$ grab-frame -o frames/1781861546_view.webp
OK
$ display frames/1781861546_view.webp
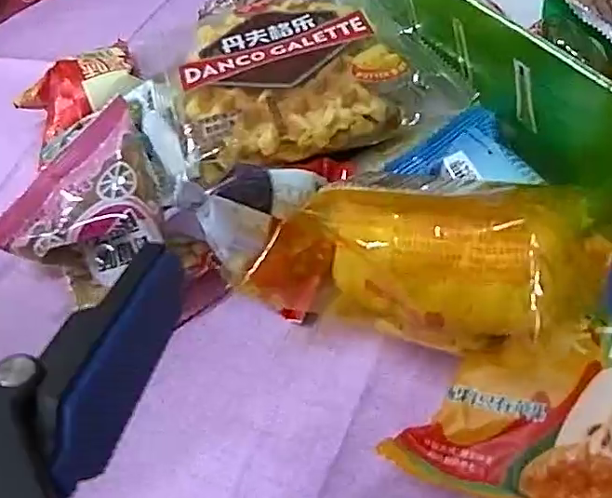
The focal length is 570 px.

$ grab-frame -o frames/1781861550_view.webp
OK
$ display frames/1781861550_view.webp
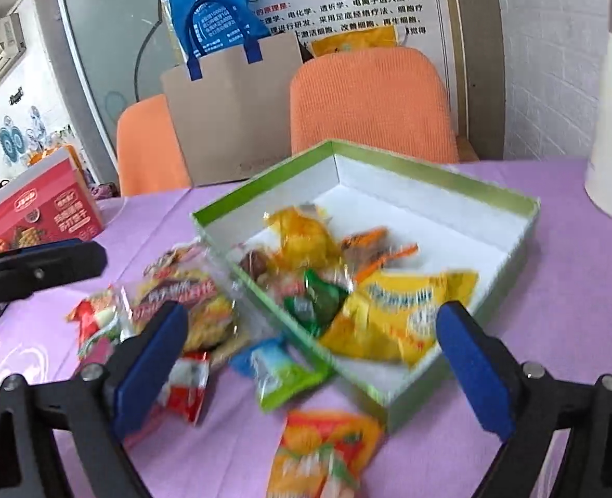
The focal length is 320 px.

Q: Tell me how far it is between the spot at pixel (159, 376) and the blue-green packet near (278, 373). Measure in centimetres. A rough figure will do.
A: 14 cm
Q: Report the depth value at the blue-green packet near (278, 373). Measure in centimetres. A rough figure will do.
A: 22 cm
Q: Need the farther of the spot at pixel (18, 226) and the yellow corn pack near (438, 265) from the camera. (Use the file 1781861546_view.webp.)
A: the spot at pixel (18, 226)
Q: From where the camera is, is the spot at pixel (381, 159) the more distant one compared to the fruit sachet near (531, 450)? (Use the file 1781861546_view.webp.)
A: yes
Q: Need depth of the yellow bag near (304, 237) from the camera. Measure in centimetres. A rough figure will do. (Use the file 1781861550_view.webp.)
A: 29 cm
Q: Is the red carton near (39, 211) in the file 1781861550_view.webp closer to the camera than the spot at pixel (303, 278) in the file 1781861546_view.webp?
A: no
